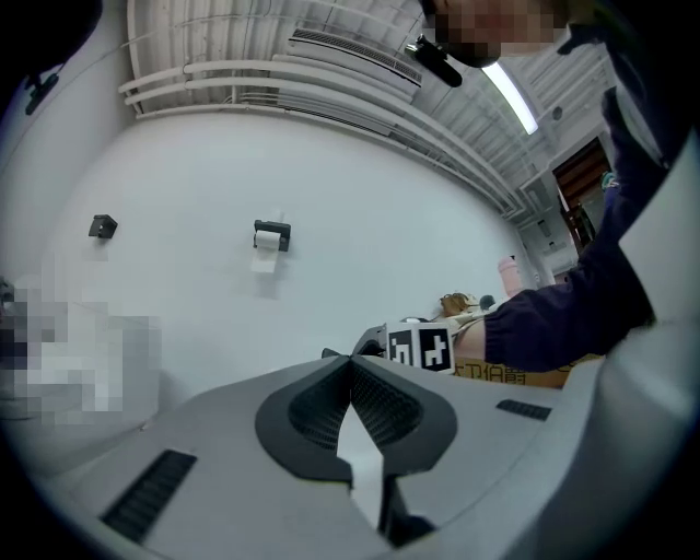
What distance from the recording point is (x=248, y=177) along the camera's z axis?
83.4cm

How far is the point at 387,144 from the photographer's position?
1.617 metres

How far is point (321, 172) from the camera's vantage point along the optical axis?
105.1cm

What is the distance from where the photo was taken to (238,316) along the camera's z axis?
608 mm

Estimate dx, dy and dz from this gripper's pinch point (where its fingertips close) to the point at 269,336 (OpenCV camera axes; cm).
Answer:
(-33.7, 19.0, 51.7)

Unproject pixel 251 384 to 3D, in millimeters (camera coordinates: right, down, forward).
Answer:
(-49, 54, 67)

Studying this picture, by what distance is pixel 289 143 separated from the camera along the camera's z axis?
1056 mm

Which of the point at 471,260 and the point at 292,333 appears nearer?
the point at 292,333

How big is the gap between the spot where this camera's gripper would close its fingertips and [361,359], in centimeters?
0.9

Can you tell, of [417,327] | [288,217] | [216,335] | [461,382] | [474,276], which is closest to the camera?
[461,382]

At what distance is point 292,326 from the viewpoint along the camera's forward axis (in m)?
0.674

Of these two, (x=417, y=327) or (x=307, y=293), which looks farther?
(x=307, y=293)

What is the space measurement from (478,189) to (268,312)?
329.4cm

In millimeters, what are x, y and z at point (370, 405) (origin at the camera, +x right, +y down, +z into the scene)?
(13, 76, 83)

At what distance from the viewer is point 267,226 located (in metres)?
0.684

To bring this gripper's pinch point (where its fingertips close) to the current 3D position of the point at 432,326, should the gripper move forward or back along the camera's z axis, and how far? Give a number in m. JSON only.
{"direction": "forward", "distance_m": 0.076}

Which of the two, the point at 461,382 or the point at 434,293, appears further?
the point at 434,293

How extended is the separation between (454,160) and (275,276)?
8.648 feet

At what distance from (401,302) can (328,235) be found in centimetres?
56.0

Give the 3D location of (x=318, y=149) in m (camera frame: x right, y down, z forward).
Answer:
(-0.246, -1.062, 1.147)

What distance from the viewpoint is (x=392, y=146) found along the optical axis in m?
1.643

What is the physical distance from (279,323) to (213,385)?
0.384 m

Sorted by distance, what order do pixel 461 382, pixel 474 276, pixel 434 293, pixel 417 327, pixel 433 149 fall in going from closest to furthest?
1. pixel 461 382
2. pixel 417 327
3. pixel 434 293
4. pixel 474 276
5. pixel 433 149

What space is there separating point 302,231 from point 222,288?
0.480 m

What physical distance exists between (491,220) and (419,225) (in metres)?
2.018

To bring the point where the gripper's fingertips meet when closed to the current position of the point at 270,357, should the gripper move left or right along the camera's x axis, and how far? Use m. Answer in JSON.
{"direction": "left", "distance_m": 0.327}

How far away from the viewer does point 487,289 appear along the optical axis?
4.407 feet
